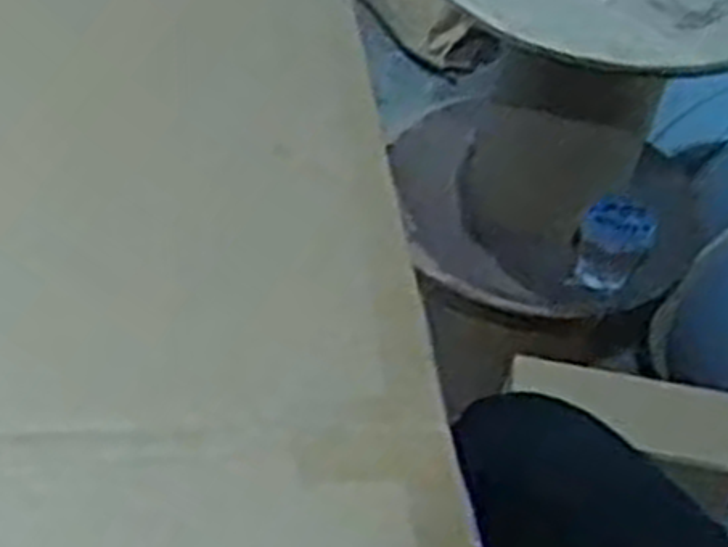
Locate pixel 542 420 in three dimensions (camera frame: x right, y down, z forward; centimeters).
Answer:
(9.8, 8.2, 72.5)

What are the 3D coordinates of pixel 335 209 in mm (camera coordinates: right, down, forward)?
(-14, -31, 631)

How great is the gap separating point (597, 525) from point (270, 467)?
0.719ft

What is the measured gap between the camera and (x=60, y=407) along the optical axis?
0.544m

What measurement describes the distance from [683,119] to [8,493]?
3.680 feet

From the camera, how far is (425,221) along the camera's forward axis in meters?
1.265

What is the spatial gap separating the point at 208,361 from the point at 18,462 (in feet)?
0.304

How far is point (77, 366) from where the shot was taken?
1.812 feet

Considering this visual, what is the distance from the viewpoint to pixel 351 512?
1.753 ft

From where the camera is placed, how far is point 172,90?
0.678 metres

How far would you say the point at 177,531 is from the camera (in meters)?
0.516

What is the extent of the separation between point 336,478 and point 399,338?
7.6 cm

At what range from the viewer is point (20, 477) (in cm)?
52.0

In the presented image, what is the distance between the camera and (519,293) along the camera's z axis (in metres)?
1.287

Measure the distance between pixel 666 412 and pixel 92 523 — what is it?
0.829 meters

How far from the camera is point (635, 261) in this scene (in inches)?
49.91

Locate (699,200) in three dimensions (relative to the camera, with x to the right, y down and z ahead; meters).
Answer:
(0.353, -0.076, 1.412)

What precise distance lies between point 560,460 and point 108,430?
27.4cm
